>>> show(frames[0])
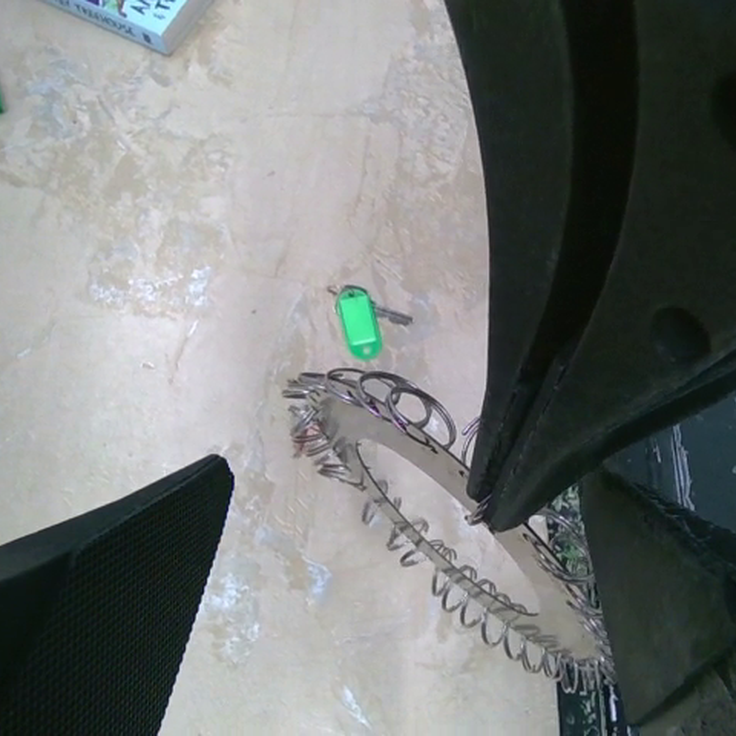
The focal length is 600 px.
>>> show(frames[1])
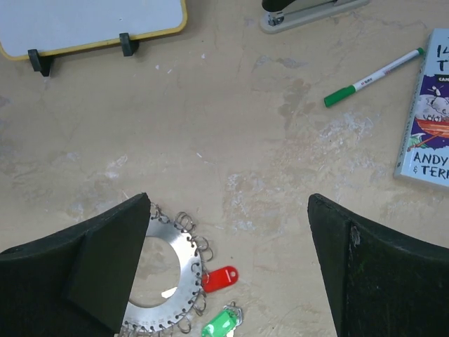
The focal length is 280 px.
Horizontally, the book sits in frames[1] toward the right.
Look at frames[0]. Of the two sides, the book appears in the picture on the left.
